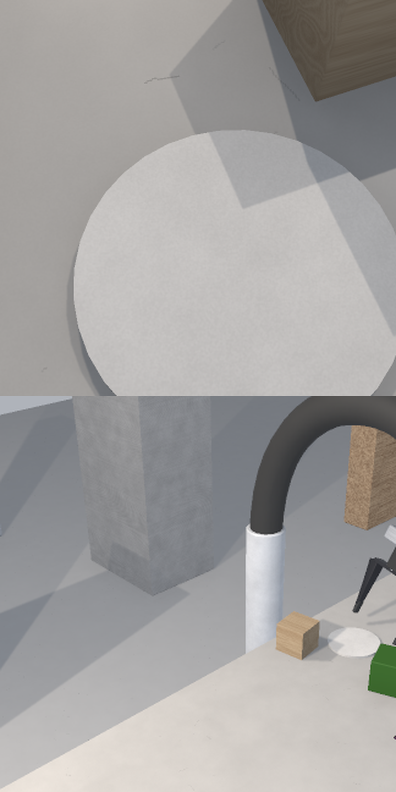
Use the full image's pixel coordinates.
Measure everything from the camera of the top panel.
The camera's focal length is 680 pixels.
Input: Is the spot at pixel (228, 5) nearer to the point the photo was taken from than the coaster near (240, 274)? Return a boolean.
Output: false
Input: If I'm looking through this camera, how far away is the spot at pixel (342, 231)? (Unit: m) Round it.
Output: around 0.19 metres
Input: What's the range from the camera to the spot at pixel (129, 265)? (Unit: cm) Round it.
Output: around 18 centimetres
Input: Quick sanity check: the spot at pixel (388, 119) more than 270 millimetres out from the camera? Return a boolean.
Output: false
